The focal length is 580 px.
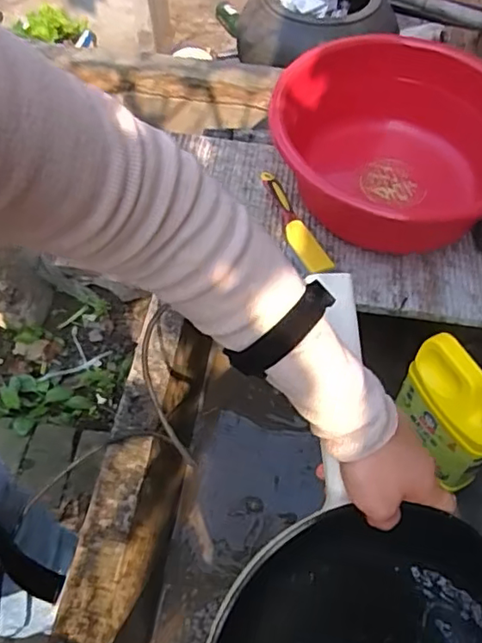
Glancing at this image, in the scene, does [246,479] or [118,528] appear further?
[246,479]

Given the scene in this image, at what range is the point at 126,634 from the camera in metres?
0.730

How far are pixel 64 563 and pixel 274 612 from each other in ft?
1.110

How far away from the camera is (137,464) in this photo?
618mm

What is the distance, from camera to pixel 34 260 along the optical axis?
1.638 m

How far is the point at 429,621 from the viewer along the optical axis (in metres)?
0.499

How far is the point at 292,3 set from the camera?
1.534 metres

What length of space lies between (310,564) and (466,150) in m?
0.642

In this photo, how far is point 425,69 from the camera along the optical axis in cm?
82.0

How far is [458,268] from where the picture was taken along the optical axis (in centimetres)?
75.5

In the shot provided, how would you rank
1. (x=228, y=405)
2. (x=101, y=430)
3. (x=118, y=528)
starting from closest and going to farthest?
1. (x=118, y=528)
2. (x=228, y=405)
3. (x=101, y=430)

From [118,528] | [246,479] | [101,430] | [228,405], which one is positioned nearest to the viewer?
[118,528]

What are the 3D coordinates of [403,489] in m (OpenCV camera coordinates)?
(0.122, 0.125, 0.414)

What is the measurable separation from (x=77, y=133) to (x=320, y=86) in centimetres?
64.4

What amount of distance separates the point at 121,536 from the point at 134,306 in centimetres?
120.4

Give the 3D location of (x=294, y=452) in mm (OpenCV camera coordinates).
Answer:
(83, 190, 828)

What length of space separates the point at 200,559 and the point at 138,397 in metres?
0.252

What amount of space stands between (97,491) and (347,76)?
2.159 feet

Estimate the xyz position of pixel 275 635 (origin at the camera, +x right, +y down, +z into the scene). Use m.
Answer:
(0.032, 0.262, 0.477)

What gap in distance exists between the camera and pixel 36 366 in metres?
1.569

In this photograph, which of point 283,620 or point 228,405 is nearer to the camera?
point 283,620

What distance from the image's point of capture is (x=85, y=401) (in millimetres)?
1513

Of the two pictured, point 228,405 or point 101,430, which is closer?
point 228,405
